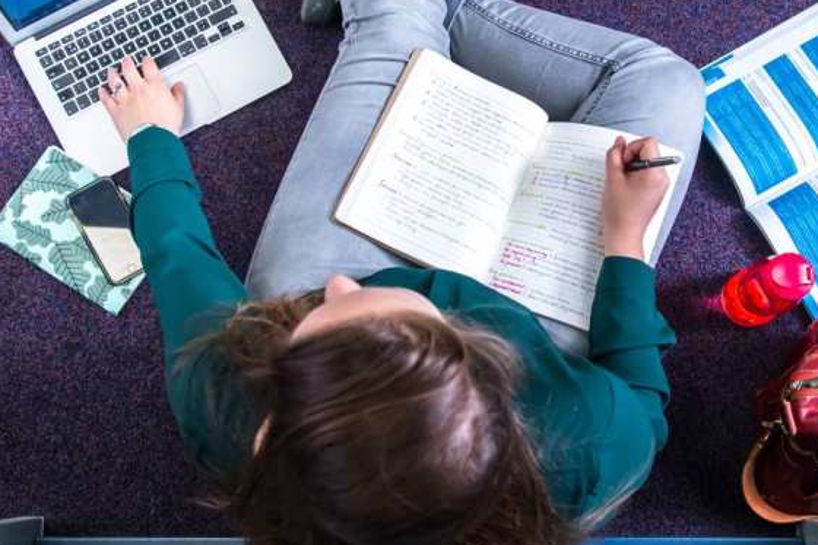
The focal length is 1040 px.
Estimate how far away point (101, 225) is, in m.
1.56
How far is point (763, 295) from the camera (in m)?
1.48
